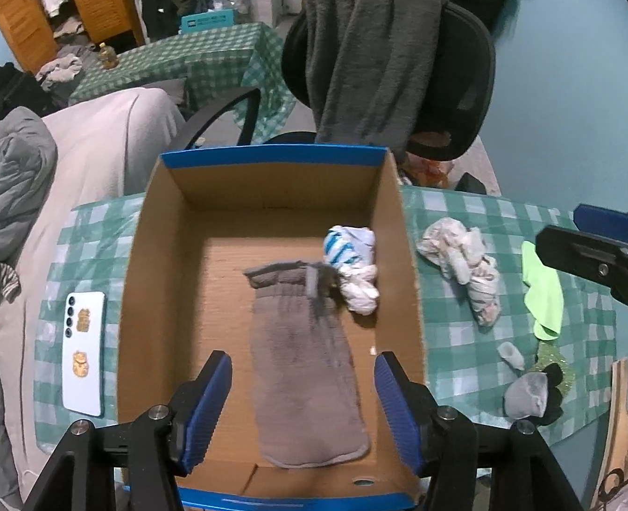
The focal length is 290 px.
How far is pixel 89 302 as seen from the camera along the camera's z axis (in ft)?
0.918

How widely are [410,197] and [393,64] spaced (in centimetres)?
32.3

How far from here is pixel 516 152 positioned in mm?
655

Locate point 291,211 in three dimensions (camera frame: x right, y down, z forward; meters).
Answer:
(-0.027, -0.053, 0.342)

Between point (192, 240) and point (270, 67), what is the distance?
4.436 feet

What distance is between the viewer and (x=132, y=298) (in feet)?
0.652

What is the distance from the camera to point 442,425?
0.066 metres

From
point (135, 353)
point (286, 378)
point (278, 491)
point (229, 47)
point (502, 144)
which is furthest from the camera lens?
point (229, 47)

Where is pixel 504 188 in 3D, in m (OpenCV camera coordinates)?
(0.591, -0.221, 0.730)

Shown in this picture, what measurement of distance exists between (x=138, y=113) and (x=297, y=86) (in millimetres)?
625

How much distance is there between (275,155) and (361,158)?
8.1 cm

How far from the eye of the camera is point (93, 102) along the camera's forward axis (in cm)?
82.4

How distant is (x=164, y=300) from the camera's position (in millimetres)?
257

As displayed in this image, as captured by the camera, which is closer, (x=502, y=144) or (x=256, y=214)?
(x=256, y=214)

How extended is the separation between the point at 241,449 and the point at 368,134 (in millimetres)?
627

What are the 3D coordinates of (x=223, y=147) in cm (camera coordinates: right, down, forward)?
(-8.1, -10.0, 24.2)

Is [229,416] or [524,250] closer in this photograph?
[229,416]

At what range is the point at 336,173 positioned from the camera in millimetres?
280

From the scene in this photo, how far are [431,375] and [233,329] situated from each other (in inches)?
8.76

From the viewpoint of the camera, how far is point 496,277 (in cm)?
28.2

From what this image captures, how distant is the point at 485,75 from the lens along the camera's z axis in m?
0.383

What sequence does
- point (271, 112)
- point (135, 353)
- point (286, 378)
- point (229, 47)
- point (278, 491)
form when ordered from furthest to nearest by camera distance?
point (271, 112), point (229, 47), point (286, 378), point (135, 353), point (278, 491)

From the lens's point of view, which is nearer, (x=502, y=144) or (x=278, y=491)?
(x=278, y=491)
